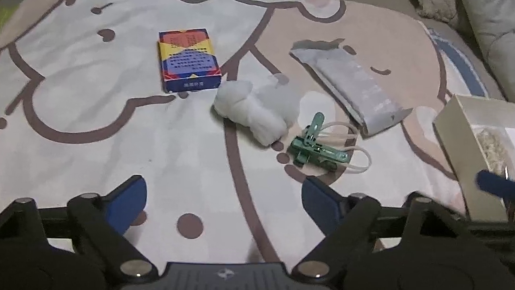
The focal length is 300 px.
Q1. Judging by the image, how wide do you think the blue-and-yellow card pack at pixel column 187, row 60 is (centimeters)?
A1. 6.1cm wide.

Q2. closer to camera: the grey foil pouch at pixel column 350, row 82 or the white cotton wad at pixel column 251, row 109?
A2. The white cotton wad, it seems.

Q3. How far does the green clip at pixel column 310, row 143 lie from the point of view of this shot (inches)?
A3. Approximately 10.1in.

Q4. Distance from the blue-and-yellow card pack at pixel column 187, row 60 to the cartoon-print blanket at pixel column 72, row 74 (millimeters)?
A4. 128mm or so.

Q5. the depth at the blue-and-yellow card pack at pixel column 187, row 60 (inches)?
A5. Approximately 12.5in.

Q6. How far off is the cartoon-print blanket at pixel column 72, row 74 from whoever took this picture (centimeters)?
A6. That's 29.6cm.

